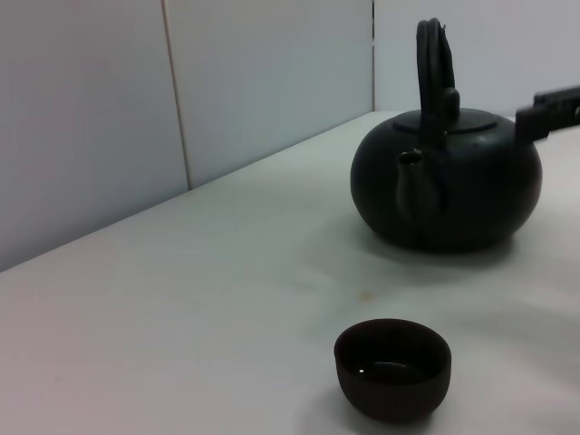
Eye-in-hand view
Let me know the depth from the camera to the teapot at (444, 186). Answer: The camera is 35.5 centimetres from the teapot at (444, 186).
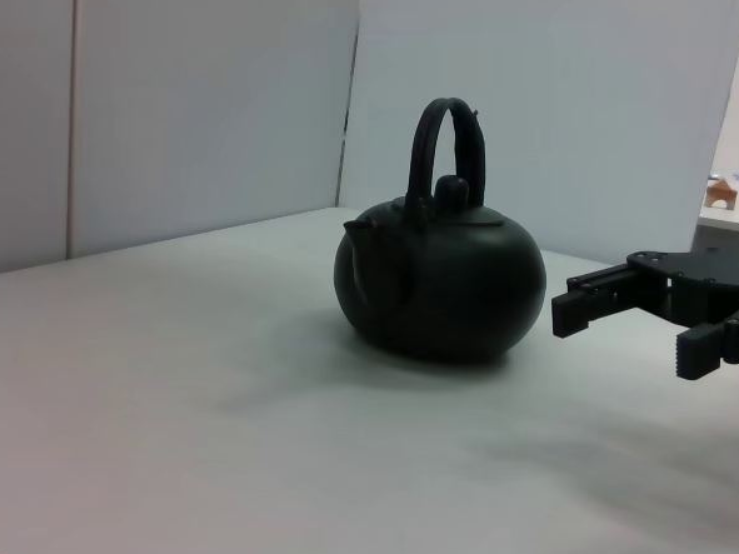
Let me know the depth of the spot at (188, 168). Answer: The camera is 67.1 centimetres from the spot at (188, 168).
